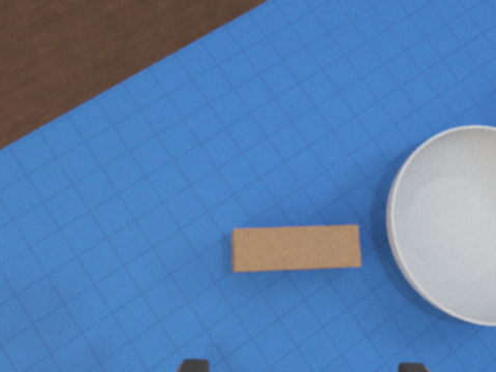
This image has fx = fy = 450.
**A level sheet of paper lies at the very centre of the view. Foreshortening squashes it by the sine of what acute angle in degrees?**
78

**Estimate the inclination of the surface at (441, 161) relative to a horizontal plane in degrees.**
40

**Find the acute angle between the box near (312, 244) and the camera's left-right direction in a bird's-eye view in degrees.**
2

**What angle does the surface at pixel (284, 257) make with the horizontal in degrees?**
0

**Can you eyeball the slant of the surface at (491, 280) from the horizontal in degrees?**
33

